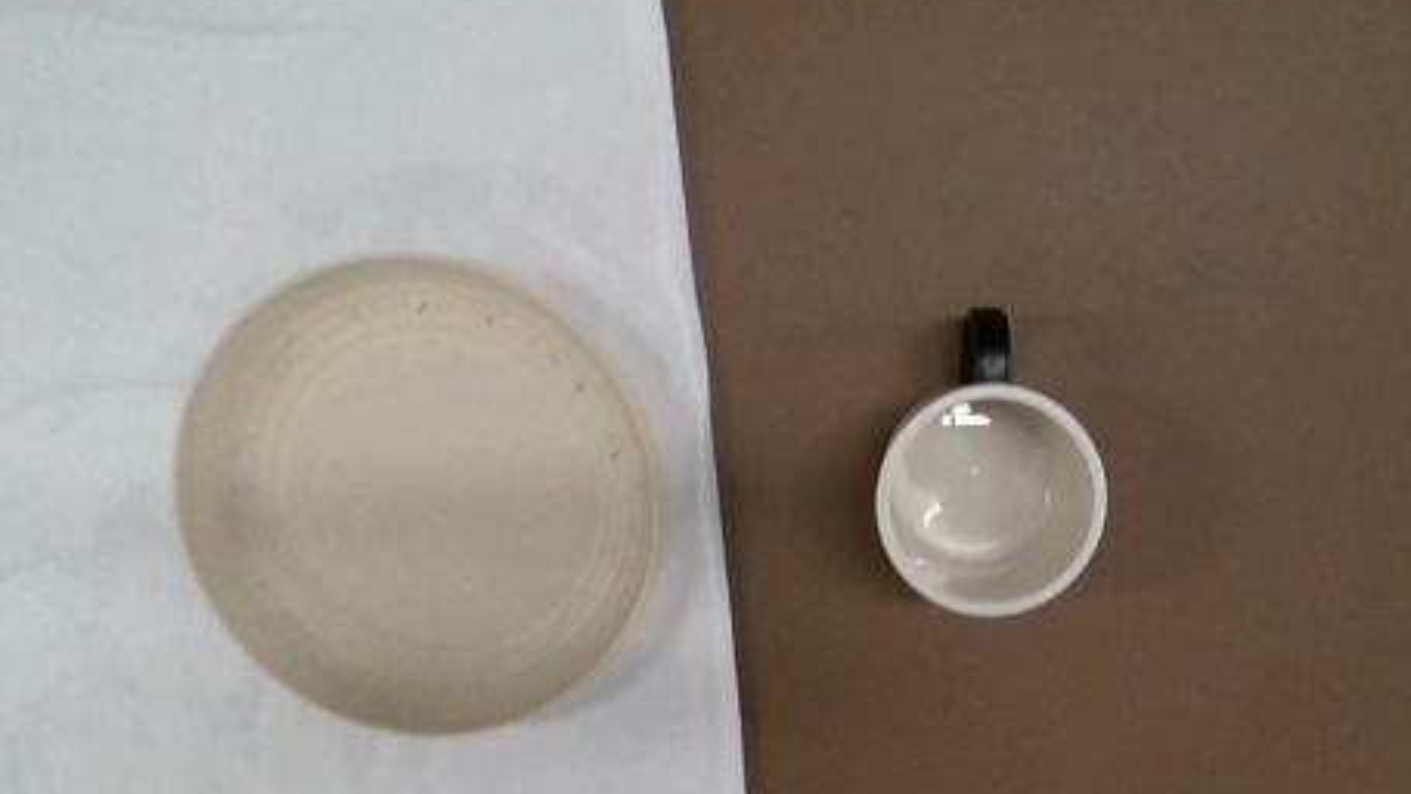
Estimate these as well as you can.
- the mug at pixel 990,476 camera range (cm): 57.2
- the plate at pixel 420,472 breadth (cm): 22.3
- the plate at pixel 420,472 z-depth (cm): 57.1
